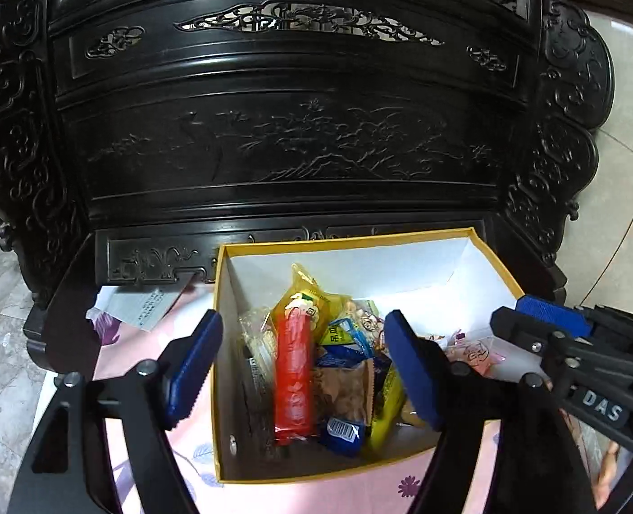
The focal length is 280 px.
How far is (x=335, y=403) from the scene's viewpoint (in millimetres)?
221

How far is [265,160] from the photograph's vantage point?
0.954ft

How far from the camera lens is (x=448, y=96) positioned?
0.267 metres

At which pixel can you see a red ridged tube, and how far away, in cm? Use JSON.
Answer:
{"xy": [294, 381], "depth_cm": 21.5}

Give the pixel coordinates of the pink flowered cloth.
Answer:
(347,503)

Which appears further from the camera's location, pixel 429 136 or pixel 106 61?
pixel 429 136

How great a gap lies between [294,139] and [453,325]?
0.325 meters

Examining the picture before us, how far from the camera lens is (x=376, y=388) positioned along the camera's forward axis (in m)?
0.244

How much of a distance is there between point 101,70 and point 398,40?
319mm

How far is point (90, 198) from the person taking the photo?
26.5cm

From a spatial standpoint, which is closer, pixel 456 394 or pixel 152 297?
pixel 456 394

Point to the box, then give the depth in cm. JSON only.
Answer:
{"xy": [494, 269], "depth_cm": 29.5}

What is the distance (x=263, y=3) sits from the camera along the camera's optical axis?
0.572ft

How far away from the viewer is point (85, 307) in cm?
25.9

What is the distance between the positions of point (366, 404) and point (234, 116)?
0.305 metres

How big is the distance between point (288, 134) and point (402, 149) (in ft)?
0.456

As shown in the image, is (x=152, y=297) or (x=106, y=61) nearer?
(x=106, y=61)

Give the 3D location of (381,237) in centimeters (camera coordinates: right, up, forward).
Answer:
(7.4, 2.2, 30.9)

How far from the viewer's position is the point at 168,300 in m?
0.352

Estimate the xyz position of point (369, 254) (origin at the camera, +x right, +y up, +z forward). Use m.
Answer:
(0.062, 0.002, 0.322)
